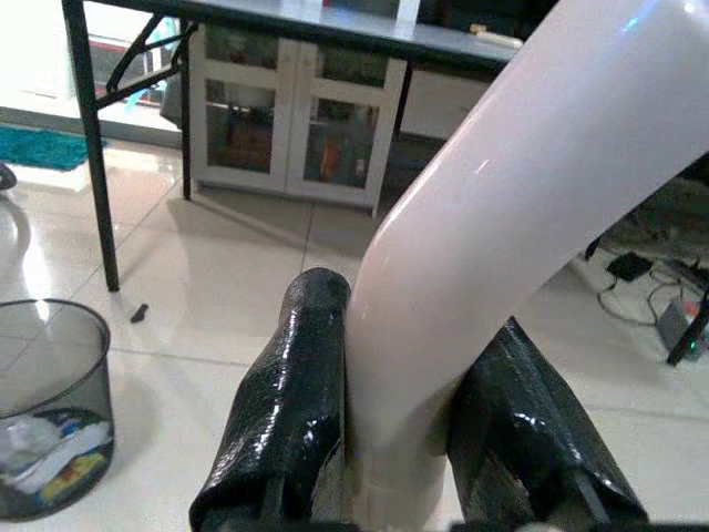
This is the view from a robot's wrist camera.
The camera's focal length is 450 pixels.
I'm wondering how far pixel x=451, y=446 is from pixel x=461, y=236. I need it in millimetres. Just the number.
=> 36
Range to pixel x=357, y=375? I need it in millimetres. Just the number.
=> 67
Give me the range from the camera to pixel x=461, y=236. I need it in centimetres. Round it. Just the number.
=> 6
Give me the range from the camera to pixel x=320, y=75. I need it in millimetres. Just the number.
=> 1295
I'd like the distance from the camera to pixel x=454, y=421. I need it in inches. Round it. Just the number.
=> 3
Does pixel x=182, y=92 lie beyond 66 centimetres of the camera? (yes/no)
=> yes
